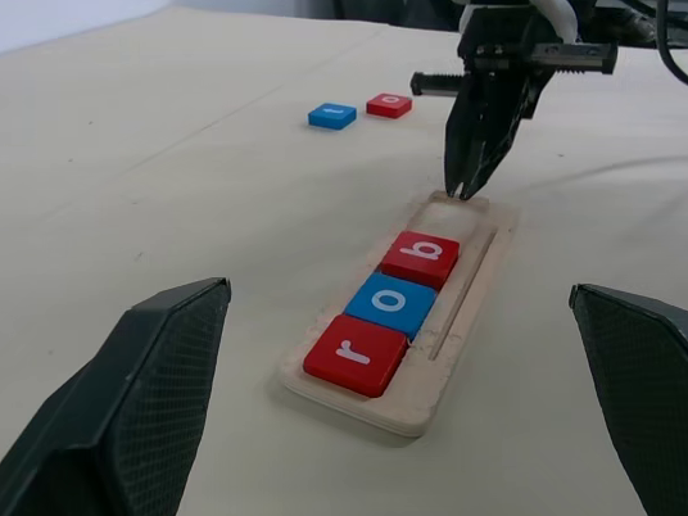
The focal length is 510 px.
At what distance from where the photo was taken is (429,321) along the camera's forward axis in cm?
19.9

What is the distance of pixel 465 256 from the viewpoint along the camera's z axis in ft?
0.783

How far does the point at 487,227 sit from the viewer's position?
0.256 meters

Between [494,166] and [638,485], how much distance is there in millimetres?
213

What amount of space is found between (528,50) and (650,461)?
0.741ft

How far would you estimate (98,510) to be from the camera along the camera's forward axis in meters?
0.059

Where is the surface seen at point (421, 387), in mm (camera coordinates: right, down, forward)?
(27, 44, 172)

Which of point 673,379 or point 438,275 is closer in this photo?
point 673,379

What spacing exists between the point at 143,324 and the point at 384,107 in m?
0.373

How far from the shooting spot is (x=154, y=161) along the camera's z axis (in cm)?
35.9

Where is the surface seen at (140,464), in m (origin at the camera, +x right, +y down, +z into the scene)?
(-0.025, 0.026, 0.064)

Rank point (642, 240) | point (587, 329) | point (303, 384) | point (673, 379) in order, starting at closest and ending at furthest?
point (673, 379) → point (587, 329) → point (303, 384) → point (642, 240)

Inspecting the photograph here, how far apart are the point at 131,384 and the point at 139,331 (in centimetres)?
1.0

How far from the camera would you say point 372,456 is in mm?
161

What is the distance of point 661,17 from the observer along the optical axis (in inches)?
10.36

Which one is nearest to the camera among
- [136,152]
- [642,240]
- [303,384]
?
[303,384]

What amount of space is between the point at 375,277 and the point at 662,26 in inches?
8.45

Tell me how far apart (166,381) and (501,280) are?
7.57 inches

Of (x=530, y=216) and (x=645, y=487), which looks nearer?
(x=645, y=487)

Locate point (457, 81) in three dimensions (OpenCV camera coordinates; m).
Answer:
(0.065, -0.102, 0.290)

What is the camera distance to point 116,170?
34.8 centimetres

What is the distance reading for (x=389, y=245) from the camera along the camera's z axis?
0.820 ft

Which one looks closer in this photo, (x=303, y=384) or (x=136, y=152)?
(x=303, y=384)
